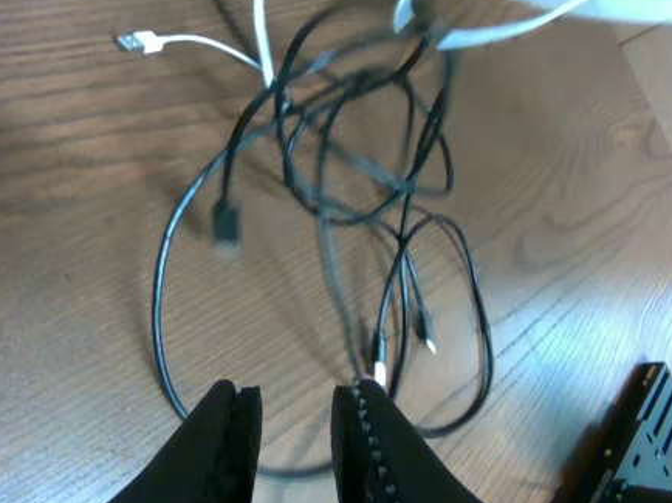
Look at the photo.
Question: Is the small plug located at [223, 212] less than 10 centimetres from where the fingers end? True or false?
Answer: false

